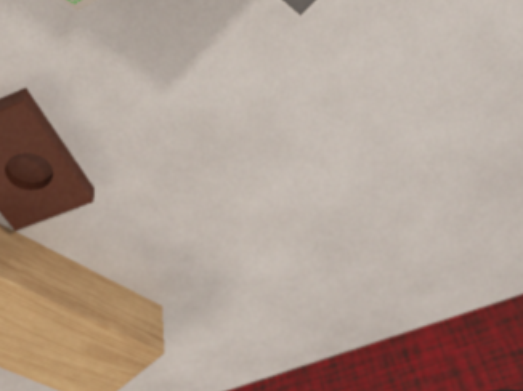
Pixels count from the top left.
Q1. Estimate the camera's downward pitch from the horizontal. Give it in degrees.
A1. 49

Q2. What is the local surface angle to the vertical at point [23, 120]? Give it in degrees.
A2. 89

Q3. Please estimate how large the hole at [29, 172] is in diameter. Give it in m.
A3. 0.02

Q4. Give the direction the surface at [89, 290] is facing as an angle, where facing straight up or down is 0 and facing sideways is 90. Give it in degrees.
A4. 90

